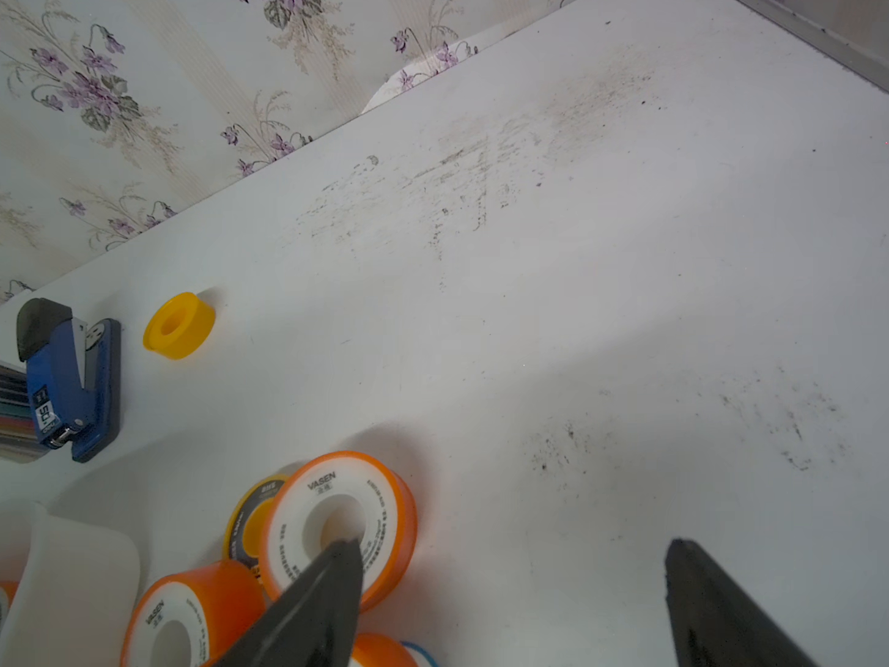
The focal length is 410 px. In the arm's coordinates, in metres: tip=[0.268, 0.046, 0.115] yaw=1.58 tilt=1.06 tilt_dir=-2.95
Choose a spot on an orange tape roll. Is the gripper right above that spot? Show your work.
Orange tape roll: pixel (343, 499)
Where the gripper would land: (583, 585)
Offset right in the image: about -0.118 m
Offset up in the image: about 0.036 m
Image right, in the arm's axes = (cos(yaw), sin(yaw)) = (cos(1.58), sin(1.58)) = (-0.009, 1.000)
Image up, in the arm's axes = (-sin(yaw), cos(yaw)) = (-1.000, -0.009)
Move = offset right * image right + offset up * image up = -0.118 * (-0.009, 1.000) + 0.036 * (-1.000, -0.009) = (-0.035, -0.118) m
Goal = tip + move = (0.268, 0.046) + (-0.035, -0.118) = (0.233, -0.072) m
Distance to move = sqrt((-0.035)^2 + (-0.118)^2) = 0.123 m
Lined up (within 0.02 m)? 0.123 >= 0.02, so no
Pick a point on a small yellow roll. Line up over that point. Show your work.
Small yellow roll: pixel (180, 326)
Where the gripper would land: (583, 585)
Offset right in the image: about -0.327 m
Offset up in the image: about 0.181 m
Image right, in the arm's axes = (cos(yaw), sin(yaw)) = (cos(1.58), sin(1.58)) = (-0.009, 1.000)
Image up, in the arm's axes = (-sin(yaw), cos(yaw)) = (-1.000, -0.009)
Move = offset right * image right + offset up * image up = -0.327 * (-0.009, 1.000) + 0.181 * (-1.000, -0.009) = (-0.178, -0.329) m
Goal = tip + move = (0.268, 0.046) + (-0.178, -0.329) = (0.090, -0.283) m
Distance to move = sqrt((-0.178)^2 + (-0.329)^2) = 0.374 m
Lined up before the move (within 0.02 m)? 0.374 >= 0.02, so no
